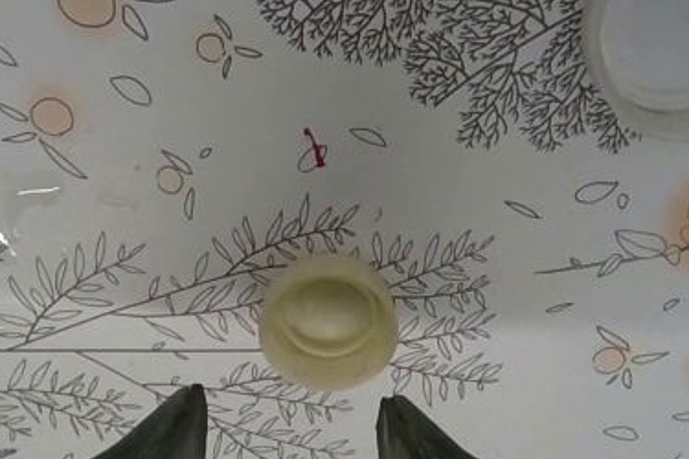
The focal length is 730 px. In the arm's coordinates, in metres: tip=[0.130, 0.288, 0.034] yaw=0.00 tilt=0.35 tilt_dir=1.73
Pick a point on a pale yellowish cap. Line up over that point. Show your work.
Pale yellowish cap: at (327, 320)
Going straight down, the gripper lands at: (297, 350)
Offset right in the image ≈ 0.006 m
Offset up in the image ≈ 0.007 m
Image right, in the arm's axes = (cos(yaw), sin(yaw)) = (cos(0.00), sin(0.00)) = (1.000, 0.000)
Image up, in the arm's axes = (-sin(yaw), cos(yaw)) = (0.000, 1.000)
Move = offset right * image right + offset up * image up = 0.006 * (1.000, 0.000) + 0.007 * (0.000, 1.000) = (0.006, 0.007) m
Goal = tip + move = (0.130, 0.288) + (0.006, 0.007) = (0.136, 0.295) m
Distance to move = sqrt(0.006^2 + 0.007^2) = 0.009 m
Lined up to begin with (within 0.02 m)? 0.009 < 0.02, so yes
